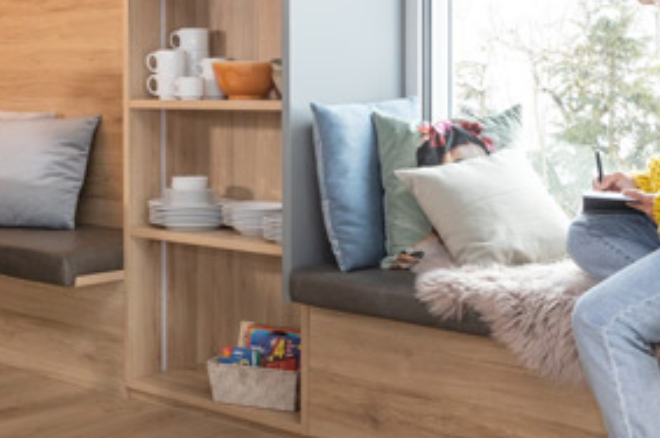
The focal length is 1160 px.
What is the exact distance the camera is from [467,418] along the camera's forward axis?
2.86m

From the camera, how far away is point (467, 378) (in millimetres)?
2846

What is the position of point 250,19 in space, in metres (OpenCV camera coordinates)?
(-0.26, -0.65, 3.72)

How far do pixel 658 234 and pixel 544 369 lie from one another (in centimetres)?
39

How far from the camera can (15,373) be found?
4076mm

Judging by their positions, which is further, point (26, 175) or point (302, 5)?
point (26, 175)

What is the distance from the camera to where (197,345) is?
3895 mm

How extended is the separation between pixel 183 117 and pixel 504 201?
1.26 metres

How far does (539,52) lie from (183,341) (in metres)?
1.50

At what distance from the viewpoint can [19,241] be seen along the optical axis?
3.65 metres

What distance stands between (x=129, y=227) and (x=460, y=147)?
1.11m

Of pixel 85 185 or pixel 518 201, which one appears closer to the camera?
pixel 518 201

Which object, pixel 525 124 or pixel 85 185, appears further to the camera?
pixel 85 185

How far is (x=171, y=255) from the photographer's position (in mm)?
3819

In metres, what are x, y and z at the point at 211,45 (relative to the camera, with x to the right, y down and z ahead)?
(-0.39, -0.58, 3.81)

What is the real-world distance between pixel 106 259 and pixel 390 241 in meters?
0.95

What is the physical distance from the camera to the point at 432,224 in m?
3.10

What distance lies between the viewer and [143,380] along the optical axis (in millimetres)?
3718

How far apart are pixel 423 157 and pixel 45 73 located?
5.87 feet

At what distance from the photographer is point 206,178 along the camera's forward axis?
3.70 meters

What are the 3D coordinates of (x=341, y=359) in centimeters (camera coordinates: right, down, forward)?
(3, 37, 313)
